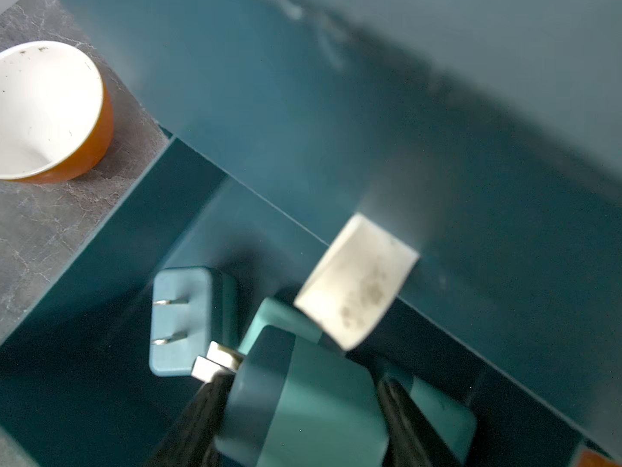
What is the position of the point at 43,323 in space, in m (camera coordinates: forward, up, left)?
(0.115, -0.035, 0.111)

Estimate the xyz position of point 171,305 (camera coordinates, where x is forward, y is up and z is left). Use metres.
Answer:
(0.119, -0.028, 0.059)

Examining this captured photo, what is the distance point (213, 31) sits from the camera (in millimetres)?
43

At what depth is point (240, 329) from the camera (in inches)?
6.22

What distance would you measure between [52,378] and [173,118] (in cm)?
11.8

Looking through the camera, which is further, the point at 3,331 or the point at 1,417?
the point at 3,331

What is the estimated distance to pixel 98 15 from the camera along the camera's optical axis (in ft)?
0.198

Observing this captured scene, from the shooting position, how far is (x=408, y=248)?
0.198 ft

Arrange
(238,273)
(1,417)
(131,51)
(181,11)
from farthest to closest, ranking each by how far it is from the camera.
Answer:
(238,273)
(1,417)
(131,51)
(181,11)

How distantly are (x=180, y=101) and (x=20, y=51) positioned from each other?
0.286 meters

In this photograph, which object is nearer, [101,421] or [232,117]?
[232,117]

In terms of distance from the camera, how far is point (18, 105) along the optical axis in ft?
0.802

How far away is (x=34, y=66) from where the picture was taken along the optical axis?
0.239 m

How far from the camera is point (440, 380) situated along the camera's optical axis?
0.509 feet

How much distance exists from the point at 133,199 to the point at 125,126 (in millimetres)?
208

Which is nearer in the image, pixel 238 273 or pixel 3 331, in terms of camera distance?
pixel 238 273

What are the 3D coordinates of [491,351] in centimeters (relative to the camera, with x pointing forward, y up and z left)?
(8.0, -2.9, -4.8)

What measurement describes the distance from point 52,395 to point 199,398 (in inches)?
3.14

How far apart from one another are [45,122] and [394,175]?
34.7 cm

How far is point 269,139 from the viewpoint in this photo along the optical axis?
6.1 centimetres

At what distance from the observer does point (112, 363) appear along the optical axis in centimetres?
15.4

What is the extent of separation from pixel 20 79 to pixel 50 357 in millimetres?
249

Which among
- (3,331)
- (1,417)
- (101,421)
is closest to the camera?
(1,417)
